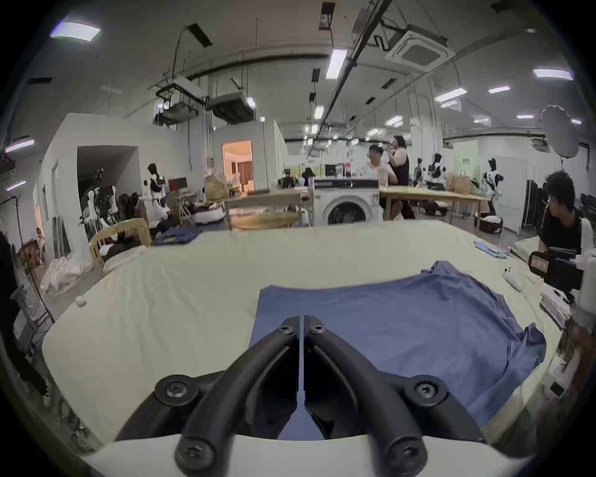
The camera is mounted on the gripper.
**Question:** Quick check: how far is pixel x=151, y=159 from pixel x=354, y=198?
(A) 11.0 m (B) 5.3 m
**Answer:** (B) 5.3 m

**Question:** Can you tell how far pixel x=149, y=198 is from the camera?
(A) 5.6 m (B) 2.6 m (C) 1.2 m
**Answer:** (B) 2.6 m

**Question:** Pixel x=354, y=198 vs pixel x=204, y=225: is the first one farther from the camera?
(A) No (B) Yes
**Answer:** (A) No

**Question:** camera to pixel x=162, y=210 longer than camera to pixel x=182, y=213?
(A) Yes (B) No
**Answer:** (B) No

**Question:** What is the true 3D distance from pixel x=374, y=301 to pixel x=149, y=198?
(A) 2.3 m (B) 4.0 m
**Answer:** (B) 4.0 m

**Question:** Is pixel x=374, y=301 more in the foreground than pixel x=151, y=159?
(A) No (B) Yes
**Answer:** (B) Yes

**Question:** how far pixel x=204, y=225 from pixel x=162, y=210
(A) 4.8 m (B) 2.2 m (C) 1.0 m (D) 0.5 m
**Answer:** (C) 1.0 m

